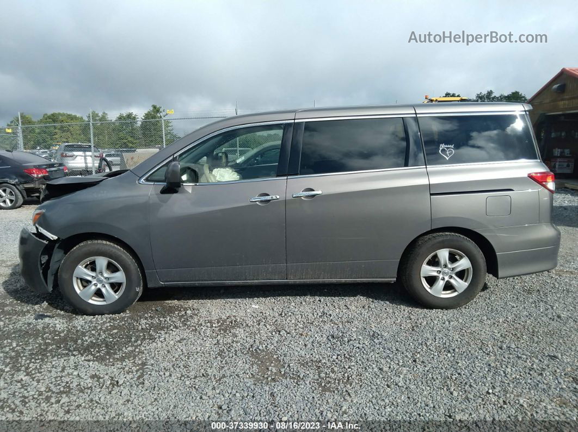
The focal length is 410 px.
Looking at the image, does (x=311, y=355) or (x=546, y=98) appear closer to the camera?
(x=311, y=355)

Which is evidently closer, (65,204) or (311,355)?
(311,355)

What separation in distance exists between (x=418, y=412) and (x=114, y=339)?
2460 mm

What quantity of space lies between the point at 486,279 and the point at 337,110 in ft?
8.51

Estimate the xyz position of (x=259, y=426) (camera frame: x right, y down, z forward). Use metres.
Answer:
(-0.17, 1.25, 2.44)

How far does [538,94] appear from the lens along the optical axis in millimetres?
13977

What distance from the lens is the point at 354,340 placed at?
133 inches

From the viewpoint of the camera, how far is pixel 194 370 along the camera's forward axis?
3006 mm

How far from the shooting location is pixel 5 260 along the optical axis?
5.80m

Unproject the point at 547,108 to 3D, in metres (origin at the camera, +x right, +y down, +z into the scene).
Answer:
(8.50, -3.54, 13.56)

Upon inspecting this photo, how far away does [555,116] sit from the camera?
13.8m

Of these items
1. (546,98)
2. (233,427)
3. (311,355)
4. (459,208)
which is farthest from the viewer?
(546,98)

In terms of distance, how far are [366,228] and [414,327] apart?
3.14 ft

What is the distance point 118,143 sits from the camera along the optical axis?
1530 cm

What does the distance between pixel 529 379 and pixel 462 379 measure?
1.50 ft

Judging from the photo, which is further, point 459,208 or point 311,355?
point 459,208

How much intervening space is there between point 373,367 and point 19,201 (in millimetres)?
10549

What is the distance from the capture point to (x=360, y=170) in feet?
12.5

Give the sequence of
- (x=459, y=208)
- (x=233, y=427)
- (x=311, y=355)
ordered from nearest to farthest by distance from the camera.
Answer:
(x=233, y=427) → (x=311, y=355) → (x=459, y=208)

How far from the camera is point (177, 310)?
4023mm

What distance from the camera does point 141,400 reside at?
268 cm

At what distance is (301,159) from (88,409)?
255 cm

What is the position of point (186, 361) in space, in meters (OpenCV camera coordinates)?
(-0.78, 1.10, 3.12)
